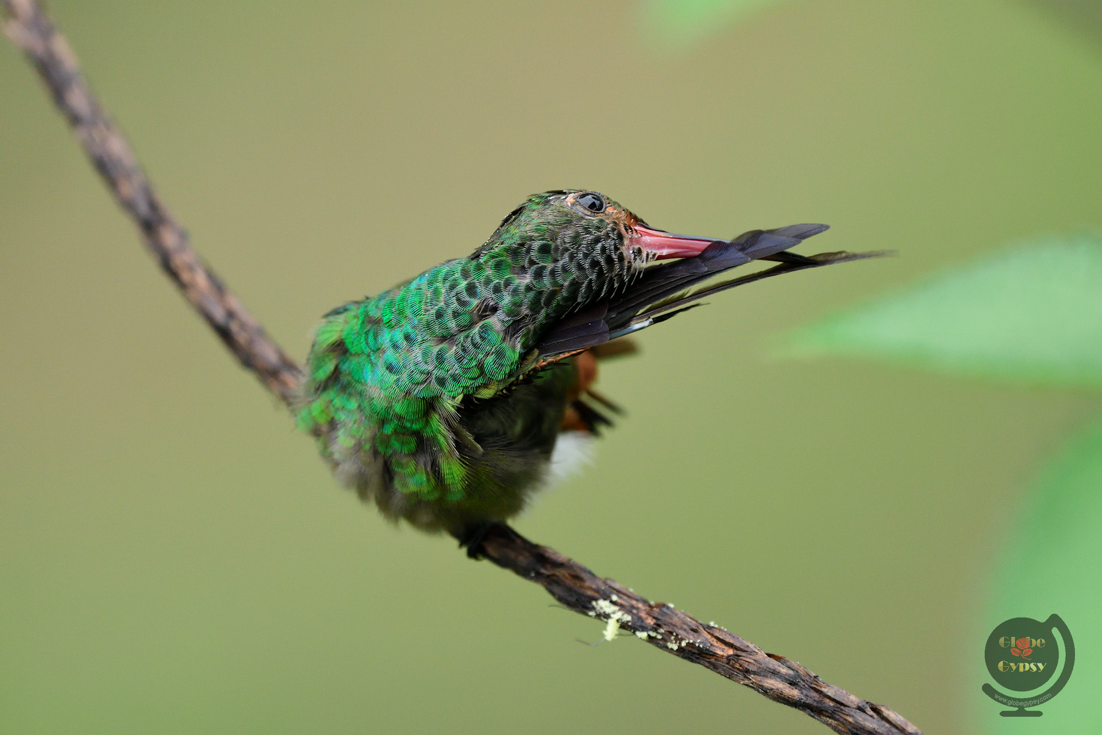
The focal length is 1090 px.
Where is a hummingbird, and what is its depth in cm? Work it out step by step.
Location: (508, 352)
Edge pixels: (327, 458), (825, 225)
Span in pixels = √((825 − 327)² + (458 − 225)²) = 550 px
Physical span ≈ 7.1 cm
Distance from the camera = focal length × physical span / span in pixels = 1090 × 7.1 / 550 = 14.1 cm
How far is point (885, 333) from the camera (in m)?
0.095
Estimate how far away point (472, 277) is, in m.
0.139
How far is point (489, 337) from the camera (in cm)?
13.5
